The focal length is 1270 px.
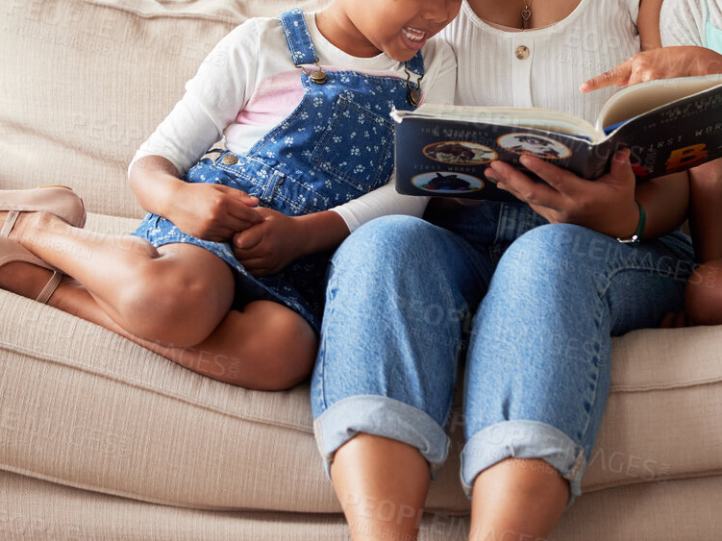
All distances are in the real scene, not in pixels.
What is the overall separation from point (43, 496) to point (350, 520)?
366 mm

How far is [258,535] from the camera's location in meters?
1.39

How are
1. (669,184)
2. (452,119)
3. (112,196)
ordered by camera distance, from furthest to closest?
1. (112,196)
2. (669,184)
3. (452,119)

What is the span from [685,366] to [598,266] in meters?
0.14

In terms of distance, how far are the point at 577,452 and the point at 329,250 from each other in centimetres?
46

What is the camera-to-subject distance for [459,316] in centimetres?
136

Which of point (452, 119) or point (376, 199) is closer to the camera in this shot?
point (452, 119)

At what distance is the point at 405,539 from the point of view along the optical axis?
125 cm

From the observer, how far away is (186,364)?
141 centimetres

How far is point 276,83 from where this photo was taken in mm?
1629

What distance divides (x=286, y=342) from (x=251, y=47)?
0.44m

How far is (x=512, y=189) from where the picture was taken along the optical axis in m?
1.38

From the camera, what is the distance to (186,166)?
1.65 m

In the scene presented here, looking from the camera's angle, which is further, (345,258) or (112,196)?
(112,196)

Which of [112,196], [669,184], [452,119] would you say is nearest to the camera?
[452,119]

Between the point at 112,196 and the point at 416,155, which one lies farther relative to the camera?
the point at 112,196

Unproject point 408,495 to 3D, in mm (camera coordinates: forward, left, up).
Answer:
(1254, -47, -218)

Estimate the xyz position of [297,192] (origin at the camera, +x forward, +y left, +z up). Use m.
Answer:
(1.59, 0.08, 0.10)

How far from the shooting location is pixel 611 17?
1.66 metres

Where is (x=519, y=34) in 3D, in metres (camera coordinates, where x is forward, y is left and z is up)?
(1.66, -0.21, 0.31)

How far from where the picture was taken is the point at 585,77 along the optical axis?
1.63m

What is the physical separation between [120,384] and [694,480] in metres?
0.61

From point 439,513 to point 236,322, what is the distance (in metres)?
0.30
